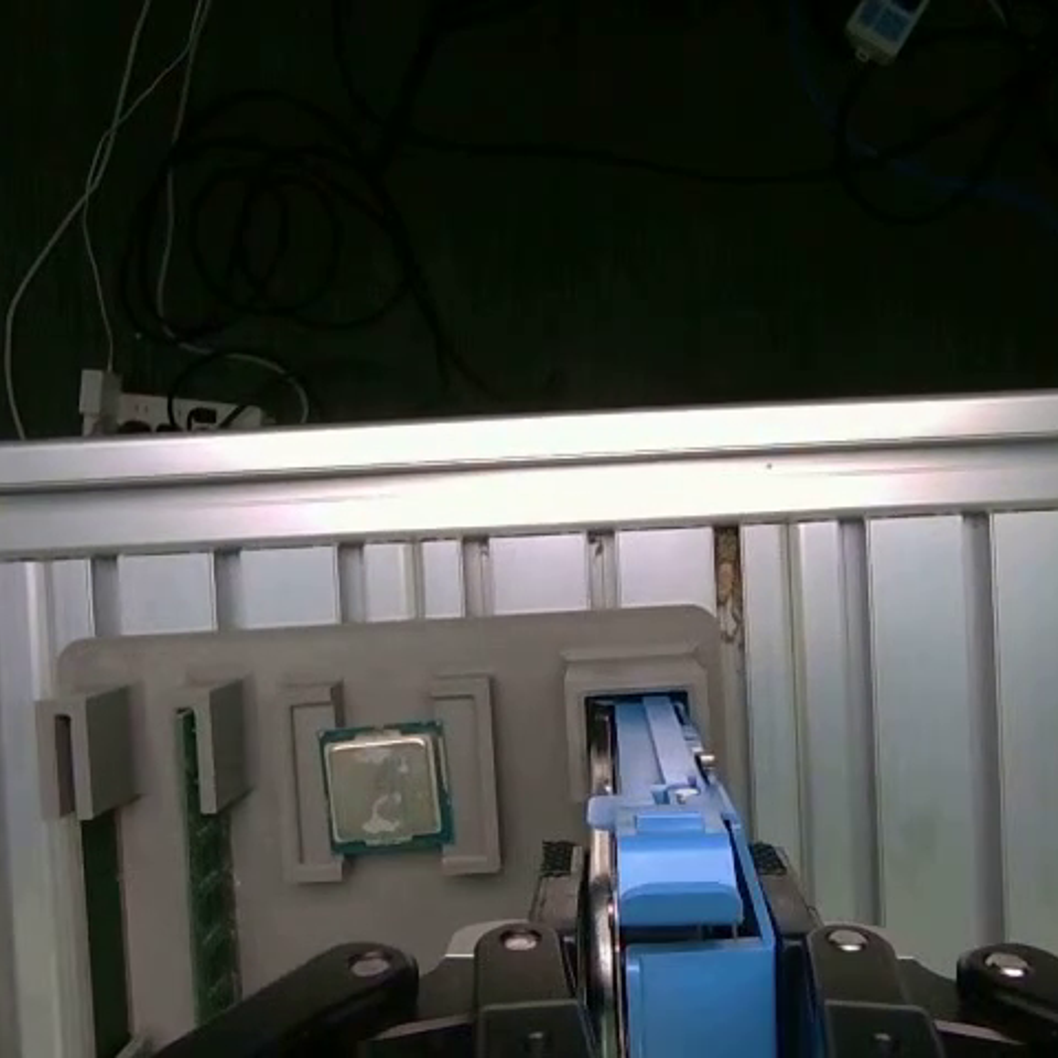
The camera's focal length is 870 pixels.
Input: I need the width of the small processor chip.
Output: I'd estimate 1.4 inches.
